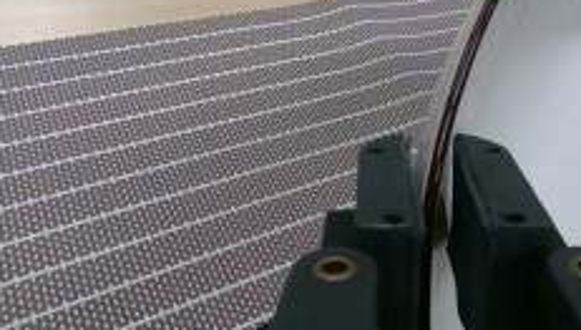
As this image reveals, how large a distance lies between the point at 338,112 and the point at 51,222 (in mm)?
108

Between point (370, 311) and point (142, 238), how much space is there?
130mm

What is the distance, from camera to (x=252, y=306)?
6.65 inches

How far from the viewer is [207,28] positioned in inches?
9.83

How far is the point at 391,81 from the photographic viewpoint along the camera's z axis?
241 millimetres

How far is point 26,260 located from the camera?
17.3cm

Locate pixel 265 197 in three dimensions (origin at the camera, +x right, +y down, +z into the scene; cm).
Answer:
(-0.8, 1.1, 19.5)

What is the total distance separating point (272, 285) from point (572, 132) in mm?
101

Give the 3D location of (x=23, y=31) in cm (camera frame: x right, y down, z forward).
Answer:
(-10.4, -5.3, 23.5)

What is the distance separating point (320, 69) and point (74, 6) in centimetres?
10.8

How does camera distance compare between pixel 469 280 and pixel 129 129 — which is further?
pixel 129 129

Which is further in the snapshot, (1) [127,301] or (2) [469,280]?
(1) [127,301]

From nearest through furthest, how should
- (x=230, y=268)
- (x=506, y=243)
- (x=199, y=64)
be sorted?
1. (x=506, y=243)
2. (x=230, y=268)
3. (x=199, y=64)

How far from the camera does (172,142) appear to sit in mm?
206

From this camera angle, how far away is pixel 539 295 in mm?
69

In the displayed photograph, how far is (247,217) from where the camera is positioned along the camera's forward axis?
0.618ft

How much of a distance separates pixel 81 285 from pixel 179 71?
96 mm

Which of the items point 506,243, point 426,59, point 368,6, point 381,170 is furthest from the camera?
point 368,6

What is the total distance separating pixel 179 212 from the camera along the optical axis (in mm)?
188

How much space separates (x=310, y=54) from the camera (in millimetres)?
247

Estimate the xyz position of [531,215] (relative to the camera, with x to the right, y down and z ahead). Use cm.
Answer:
(3.4, 0.7, 7.3)

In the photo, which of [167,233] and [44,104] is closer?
[167,233]
